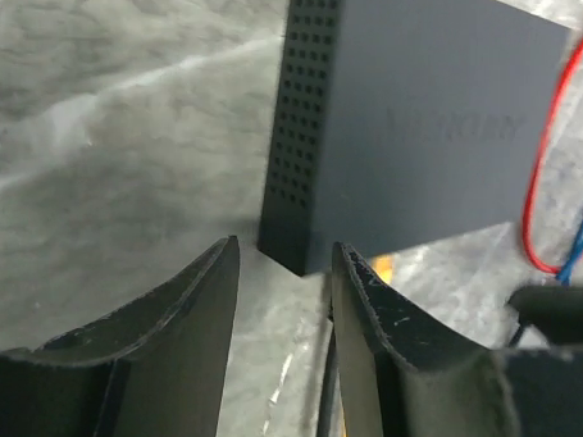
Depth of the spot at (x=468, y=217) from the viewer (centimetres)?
22.4 centimetres
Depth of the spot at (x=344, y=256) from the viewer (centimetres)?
12.7 centimetres
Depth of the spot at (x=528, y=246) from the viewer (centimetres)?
34.1 centimetres
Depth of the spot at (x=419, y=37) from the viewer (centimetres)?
16.2 centimetres
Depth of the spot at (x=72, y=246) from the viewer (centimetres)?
13.5 centimetres
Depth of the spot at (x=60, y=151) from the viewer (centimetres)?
12.5 centimetres
